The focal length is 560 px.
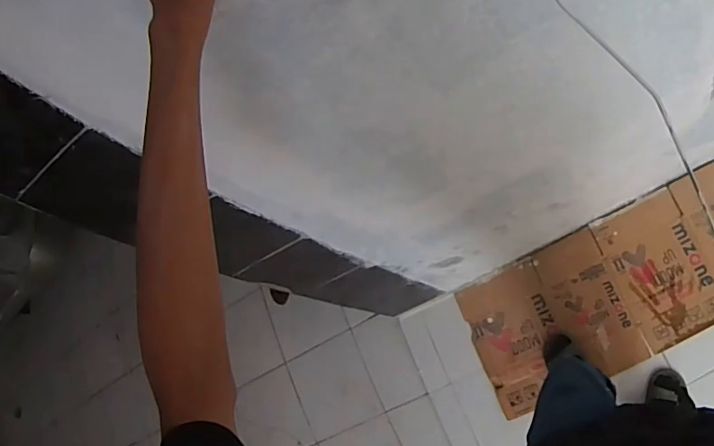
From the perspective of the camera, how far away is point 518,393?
150.9 centimetres

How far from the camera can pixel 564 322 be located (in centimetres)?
150.9

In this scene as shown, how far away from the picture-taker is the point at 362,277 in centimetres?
140.5

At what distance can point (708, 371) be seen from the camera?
123.2 centimetres

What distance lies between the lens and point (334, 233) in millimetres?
1052

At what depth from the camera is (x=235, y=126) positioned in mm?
685

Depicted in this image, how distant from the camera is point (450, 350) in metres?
1.661

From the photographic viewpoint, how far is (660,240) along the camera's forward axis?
1.401 metres

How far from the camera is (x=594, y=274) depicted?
1480mm
